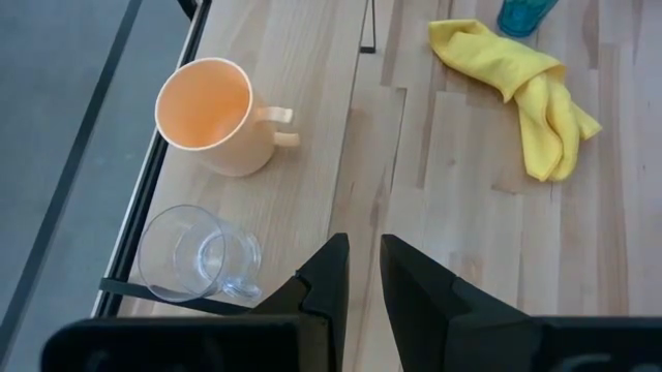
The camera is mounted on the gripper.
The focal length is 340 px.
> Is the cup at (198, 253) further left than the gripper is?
Yes.
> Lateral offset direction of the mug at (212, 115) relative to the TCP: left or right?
Left.
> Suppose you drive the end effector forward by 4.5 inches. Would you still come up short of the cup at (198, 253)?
Yes.
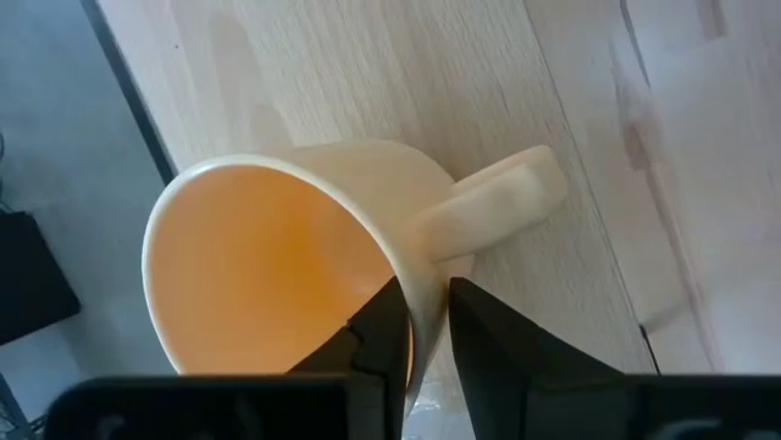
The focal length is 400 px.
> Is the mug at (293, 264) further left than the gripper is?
Yes.
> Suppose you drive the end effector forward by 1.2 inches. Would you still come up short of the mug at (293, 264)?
Yes.
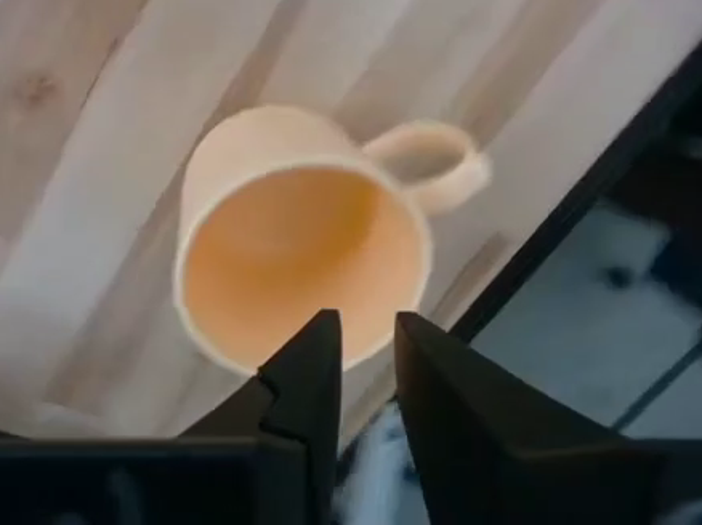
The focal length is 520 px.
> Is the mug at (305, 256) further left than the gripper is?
Yes.
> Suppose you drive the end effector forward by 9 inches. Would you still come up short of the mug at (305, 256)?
No.
